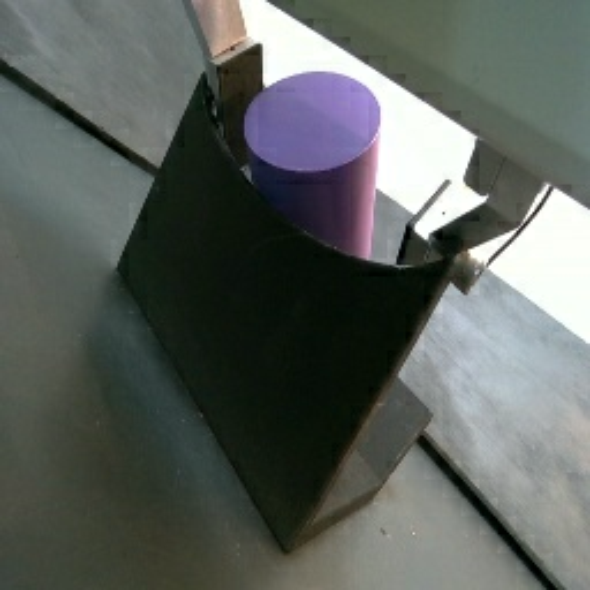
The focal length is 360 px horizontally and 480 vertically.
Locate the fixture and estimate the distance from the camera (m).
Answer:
(266, 323), 0.117 m

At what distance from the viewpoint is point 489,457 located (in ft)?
0.934

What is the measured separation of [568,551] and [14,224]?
35.2 cm

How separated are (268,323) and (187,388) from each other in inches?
1.49

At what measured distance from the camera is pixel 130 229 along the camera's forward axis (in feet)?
0.696

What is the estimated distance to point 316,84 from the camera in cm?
14.1

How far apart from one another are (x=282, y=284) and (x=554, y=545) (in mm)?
268

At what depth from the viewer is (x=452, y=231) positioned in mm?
97

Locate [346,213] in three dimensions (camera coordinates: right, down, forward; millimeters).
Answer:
(21, -22, 126)

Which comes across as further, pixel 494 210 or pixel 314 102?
pixel 314 102

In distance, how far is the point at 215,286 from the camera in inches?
5.13

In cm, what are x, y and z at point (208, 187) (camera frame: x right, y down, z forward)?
(-3.1, -3.2, 14.0)

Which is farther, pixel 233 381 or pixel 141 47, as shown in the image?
pixel 141 47

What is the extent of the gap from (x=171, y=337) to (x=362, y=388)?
0.253ft

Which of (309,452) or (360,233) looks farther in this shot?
(360,233)

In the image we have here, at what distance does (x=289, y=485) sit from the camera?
10.5 centimetres

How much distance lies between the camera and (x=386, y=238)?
436 mm

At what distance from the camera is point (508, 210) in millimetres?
86
